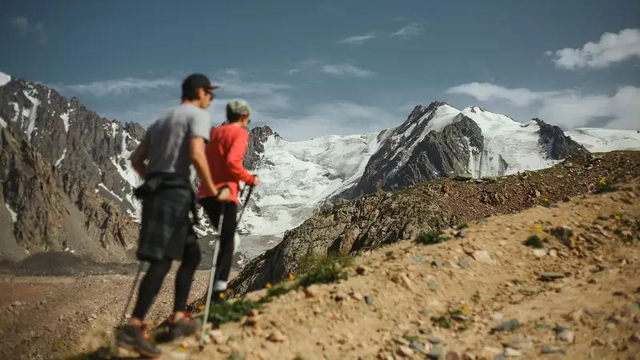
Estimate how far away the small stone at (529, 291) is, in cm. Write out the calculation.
Endpoints: (518, 290), (539, 290)
True size: about 38.9 cm
Size in the image = 539 - 518 = 21 px
Focal length: about 440 px
Depth = focal length * true size / size in the image = 440 * 38.9 / 21 = 815.0 cm
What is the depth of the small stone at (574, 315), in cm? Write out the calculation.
Endpoints: (568, 318), (583, 310)
True size: about 26.7 cm
Size in the image = sqrt((583 - 568)^2 + (318 - 310)^2) = 17 px
Depth = focal length * true size / size in the image = 440 * 26.7 / 17 = 691.1 cm
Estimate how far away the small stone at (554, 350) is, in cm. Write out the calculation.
Endpoints: (540, 350), (565, 350)
True size: about 33.6 cm
Size in the image = 565 - 540 = 25 px
Depth = focal length * true size / size in the image = 440 * 33.6 / 25 = 591.4 cm
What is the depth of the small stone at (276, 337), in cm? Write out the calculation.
Endpoints: (266, 337), (285, 337)
True size: about 26.4 cm
Size in the image = 285 - 266 = 19 px
Depth = focal length * true size / size in the image = 440 * 26.4 / 19 = 611.4 cm
